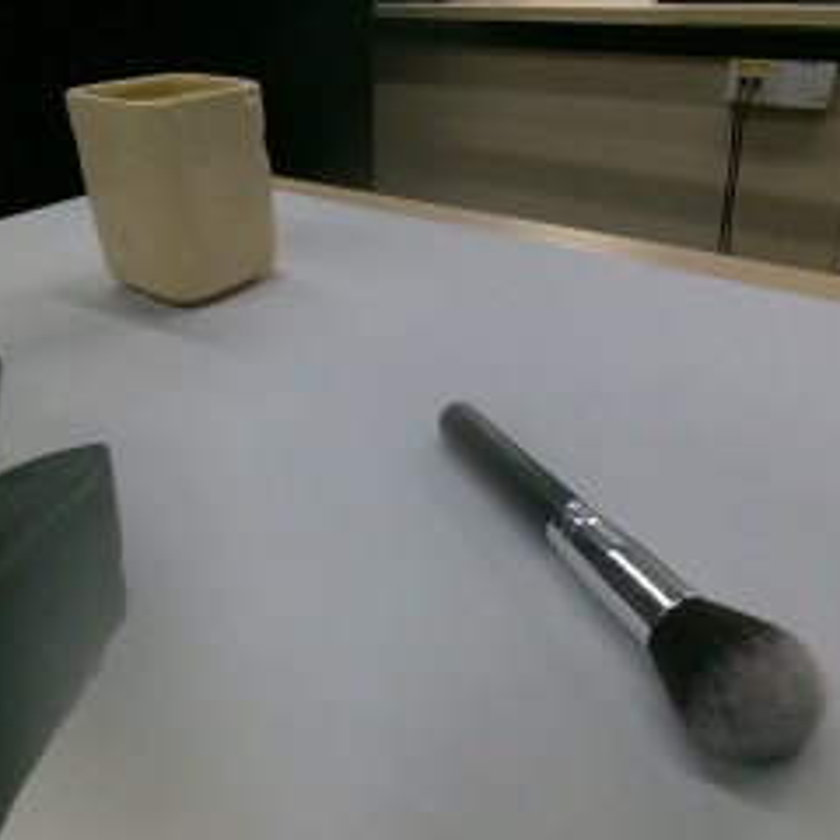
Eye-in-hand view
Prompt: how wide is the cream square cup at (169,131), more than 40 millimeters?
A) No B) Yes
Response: B

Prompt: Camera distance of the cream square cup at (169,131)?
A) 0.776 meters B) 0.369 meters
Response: B

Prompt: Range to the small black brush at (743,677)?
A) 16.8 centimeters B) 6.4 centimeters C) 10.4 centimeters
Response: A

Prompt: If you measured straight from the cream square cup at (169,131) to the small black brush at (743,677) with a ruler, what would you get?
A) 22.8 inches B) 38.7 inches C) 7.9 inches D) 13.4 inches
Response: D

